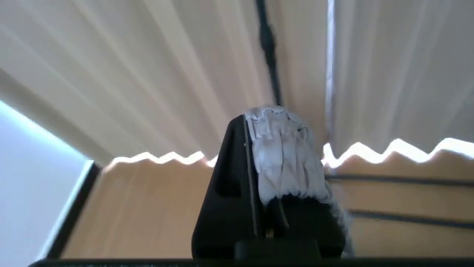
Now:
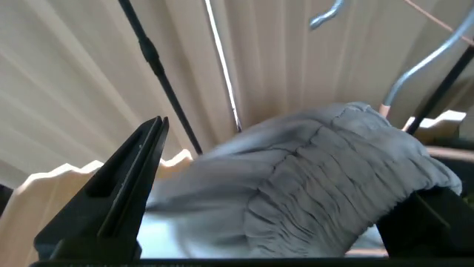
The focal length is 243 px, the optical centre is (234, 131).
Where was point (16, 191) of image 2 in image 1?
[103, 171]
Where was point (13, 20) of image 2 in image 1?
[128, 12]
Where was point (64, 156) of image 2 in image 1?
[145, 144]
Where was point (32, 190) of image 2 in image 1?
[115, 172]
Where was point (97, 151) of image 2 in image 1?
[175, 143]
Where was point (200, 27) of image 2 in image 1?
[313, 15]
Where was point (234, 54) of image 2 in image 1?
[343, 46]
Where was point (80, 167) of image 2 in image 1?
[158, 157]
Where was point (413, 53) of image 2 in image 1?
out of view
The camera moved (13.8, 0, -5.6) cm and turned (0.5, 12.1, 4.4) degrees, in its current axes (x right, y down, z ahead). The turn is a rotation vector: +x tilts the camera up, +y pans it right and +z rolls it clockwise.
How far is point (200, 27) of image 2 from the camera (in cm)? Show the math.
In image 1: (313, 15)
Lens distortion: small
Corrected for the turn = (313, 15) rotated by (-0.5, -12.1, -4.4) degrees = (251, 19)
Disparity in x = 251 - 200 = 51 px
Pixels from centre = 251 - 234 = 17 px
Depth = (focal length · move right - pixels from centre · move ahead) / disparity = (243 · 13.8 - 17 · (-5.6)) / 51 = (3353.4 - (-95.2)) / 51 = 3448.6 / 51 = 67.6 cm
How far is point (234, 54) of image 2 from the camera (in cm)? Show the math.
In image 1: (343, 46)
Lens distortion: small
Corrected for the turn = (343, 46) rotated by (-0.5, -12.1, -4.4) degrees = (280, 48)
Disparity in x = 280 - 234 = 46 px
Pixels from centre = 280 - 234 = 46 px
Depth = (focal length · move right - pixels from centre · move ahead) / disparity = (243 · 13.8 - 46 · (-5.6)) / 46 = (3353.4 - (-257.6)) / 46 = 3611 / 46 = 78.5 cm
